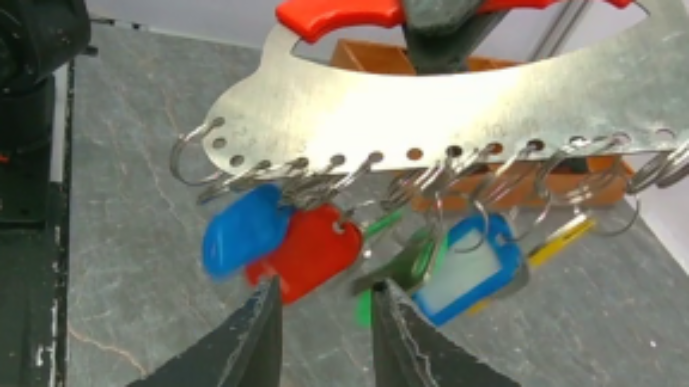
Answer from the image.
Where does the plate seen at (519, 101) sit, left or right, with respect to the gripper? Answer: right
